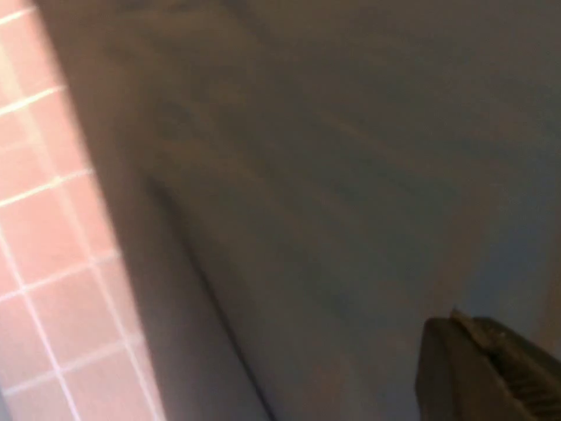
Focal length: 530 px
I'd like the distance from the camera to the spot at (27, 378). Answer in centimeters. It's roughly 28.5 cm from the lens.
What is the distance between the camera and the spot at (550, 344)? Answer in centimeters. 29.9 cm, roughly.
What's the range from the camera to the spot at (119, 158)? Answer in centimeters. I'd say 29.5 cm.
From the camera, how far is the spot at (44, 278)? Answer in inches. It's about 11.3 in away.
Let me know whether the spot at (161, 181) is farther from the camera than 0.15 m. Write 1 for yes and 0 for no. 1
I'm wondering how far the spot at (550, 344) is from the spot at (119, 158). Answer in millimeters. Roughly 261 mm in a straight line.
